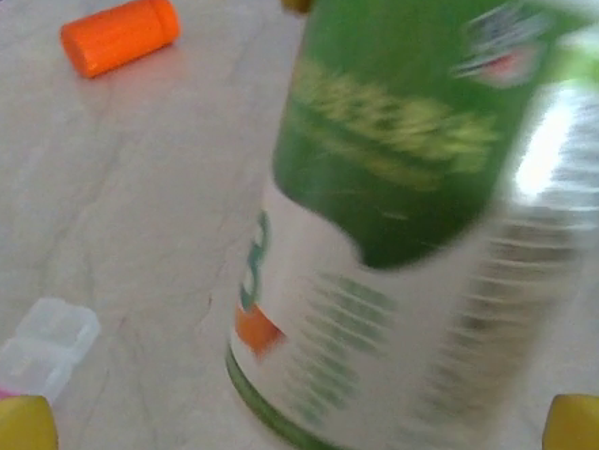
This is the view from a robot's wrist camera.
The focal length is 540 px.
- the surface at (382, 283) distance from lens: 6.8cm
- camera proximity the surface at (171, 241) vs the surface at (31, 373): the surface at (31, 373)
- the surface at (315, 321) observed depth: 7.5cm
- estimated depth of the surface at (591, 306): 33.2cm
